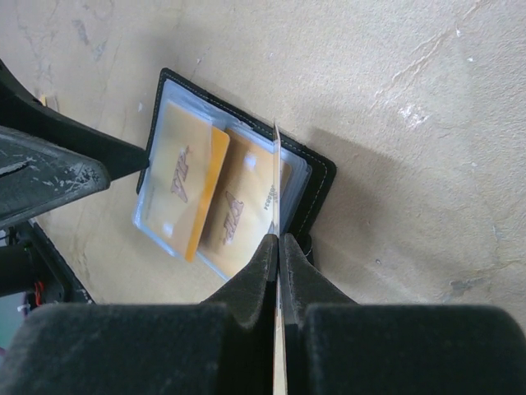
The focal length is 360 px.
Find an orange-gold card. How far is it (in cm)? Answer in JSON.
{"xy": [191, 146], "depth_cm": 22.8}
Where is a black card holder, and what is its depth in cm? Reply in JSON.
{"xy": [322, 176], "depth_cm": 18.1}
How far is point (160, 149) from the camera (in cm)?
24.9
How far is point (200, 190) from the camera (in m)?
0.225
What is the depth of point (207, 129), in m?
0.218
